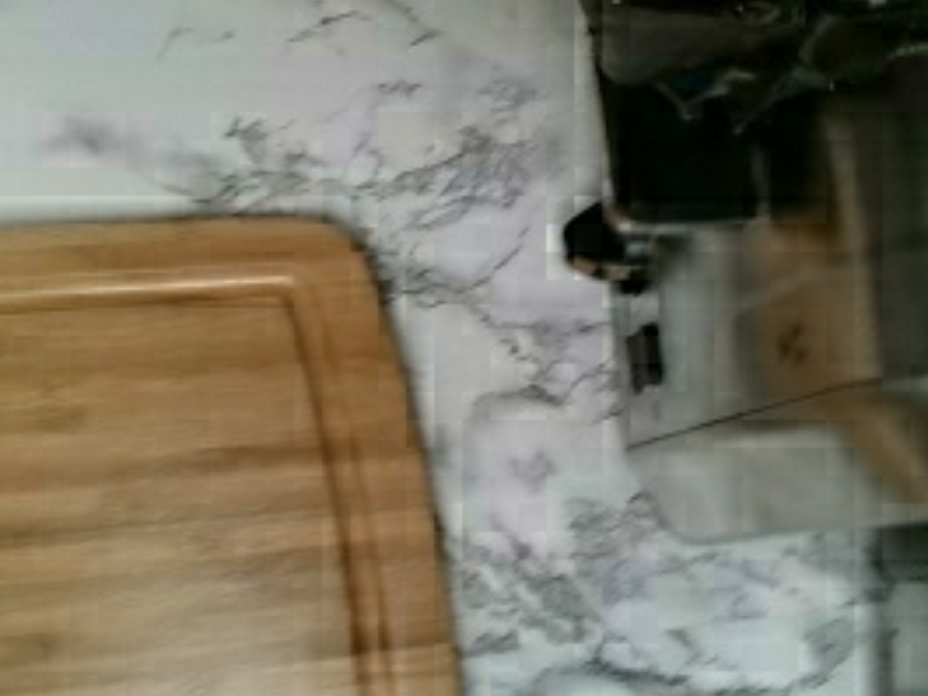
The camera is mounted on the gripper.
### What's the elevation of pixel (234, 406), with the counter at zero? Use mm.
~17 millimetres.

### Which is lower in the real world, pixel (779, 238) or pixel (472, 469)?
Pixel (472, 469).

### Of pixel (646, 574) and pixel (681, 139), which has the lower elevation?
Pixel (646, 574).

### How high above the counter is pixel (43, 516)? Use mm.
~18 millimetres.

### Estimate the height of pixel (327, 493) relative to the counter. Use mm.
~17 millimetres.

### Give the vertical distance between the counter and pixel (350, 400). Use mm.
~17 millimetres.

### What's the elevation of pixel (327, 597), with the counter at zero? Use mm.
~18 millimetres.

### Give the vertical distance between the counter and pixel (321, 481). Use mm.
~17 millimetres.

